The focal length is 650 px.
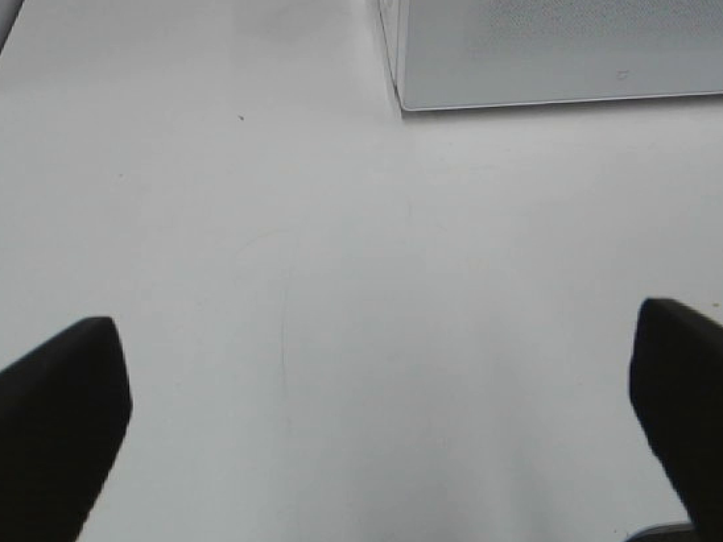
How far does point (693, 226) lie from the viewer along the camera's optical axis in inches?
18.90

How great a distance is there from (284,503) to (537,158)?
1.071 feet

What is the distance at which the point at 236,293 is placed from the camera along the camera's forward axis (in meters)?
0.448

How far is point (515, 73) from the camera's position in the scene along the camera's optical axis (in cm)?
51.4

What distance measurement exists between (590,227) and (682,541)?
0.707 feet

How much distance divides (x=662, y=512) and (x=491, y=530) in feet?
0.311

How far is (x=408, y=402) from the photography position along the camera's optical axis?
400 mm

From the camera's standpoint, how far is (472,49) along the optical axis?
0.492m

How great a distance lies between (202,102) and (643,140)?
378mm

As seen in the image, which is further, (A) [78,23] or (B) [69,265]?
(A) [78,23]

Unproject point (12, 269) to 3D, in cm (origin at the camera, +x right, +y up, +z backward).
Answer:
(-24.0, 0.2, -46.2)

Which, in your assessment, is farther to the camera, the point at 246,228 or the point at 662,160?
the point at 662,160

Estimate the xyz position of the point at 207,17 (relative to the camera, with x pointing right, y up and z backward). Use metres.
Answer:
(-0.154, 0.254, -0.646)

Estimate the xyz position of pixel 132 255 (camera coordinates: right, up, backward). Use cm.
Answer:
(-16.2, 1.2, -46.8)

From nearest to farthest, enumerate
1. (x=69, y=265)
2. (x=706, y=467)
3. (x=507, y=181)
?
1. (x=706, y=467)
2. (x=69, y=265)
3. (x=507, y=181)

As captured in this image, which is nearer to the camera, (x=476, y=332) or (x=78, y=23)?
(x=476, y=332)

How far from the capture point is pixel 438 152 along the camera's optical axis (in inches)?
20.83

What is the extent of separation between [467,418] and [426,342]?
56 millimetres

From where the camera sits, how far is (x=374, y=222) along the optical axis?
1.590ft

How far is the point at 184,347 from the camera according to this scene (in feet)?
1.391

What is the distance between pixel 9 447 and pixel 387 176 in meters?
0.440

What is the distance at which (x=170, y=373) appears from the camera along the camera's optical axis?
0.413m

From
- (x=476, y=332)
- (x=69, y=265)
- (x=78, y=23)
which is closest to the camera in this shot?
(x=476, y=332)
